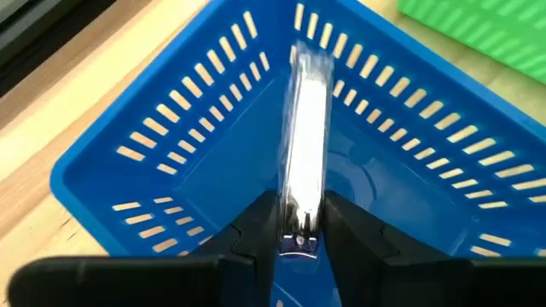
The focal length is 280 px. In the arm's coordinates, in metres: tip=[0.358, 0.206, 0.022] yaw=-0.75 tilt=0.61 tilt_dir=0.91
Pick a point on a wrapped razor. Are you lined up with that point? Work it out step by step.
Wrapped razor: at (304, 153)
Going straight down, the gripper lands at: (300, 204)
Error right in the image ≈ 0.002 m
Error up in the image ≈ 0.015 m
Image right, in the arm's axes = (cos(yaw), sin(yaw)) = (cos(-0.75), sin(-0.75)) = (0.732, -0.682)
Image up, in the arm's axes = (-sin(yaw), cos(yaw)) = (0.682, 0.732)
Move = error right × image right + error up × image up = 0.002 × (0.732, -0.682) + 0.015 × (0.682, 0.732) = (0.012, 0.010) m
Goal = tip + move = (0.358, 0.206) + (0.012, 0.010) = (0.370, 0.216) m
Length of the move = √(0.012² + 0.010²) = 0.016 m
Lined up (within 0.02 m)? 0.016 < 0.02, so yes
